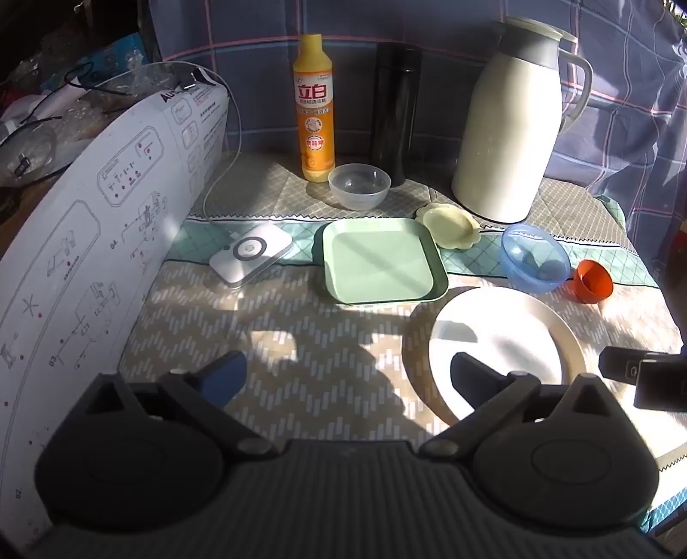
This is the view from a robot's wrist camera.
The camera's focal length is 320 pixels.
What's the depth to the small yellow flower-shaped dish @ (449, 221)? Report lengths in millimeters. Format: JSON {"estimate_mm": 451}
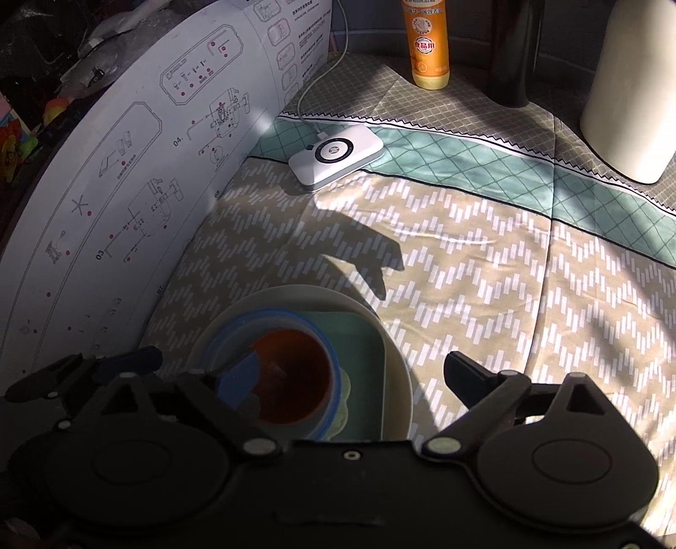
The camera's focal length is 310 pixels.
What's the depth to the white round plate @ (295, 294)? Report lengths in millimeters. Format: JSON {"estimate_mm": 255}
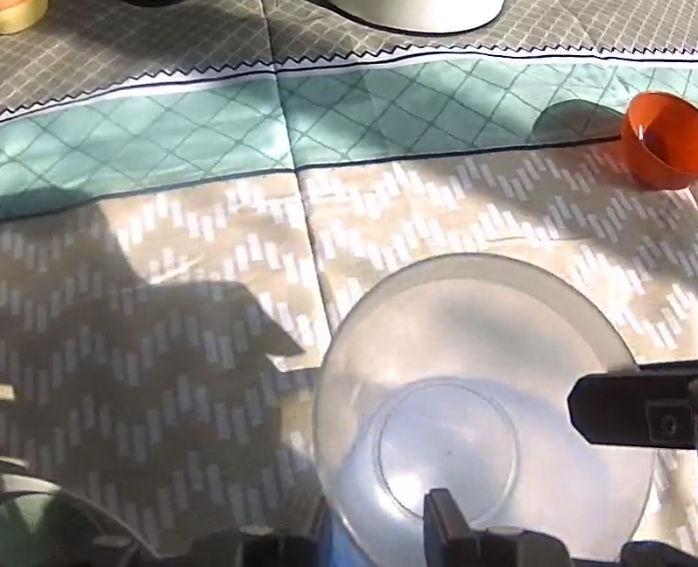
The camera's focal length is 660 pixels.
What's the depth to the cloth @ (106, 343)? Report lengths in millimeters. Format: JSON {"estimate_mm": 279}
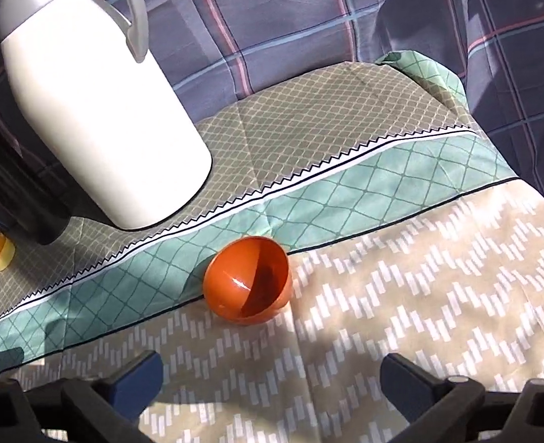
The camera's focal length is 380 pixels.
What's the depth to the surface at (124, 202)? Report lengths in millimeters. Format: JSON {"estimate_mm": 380}
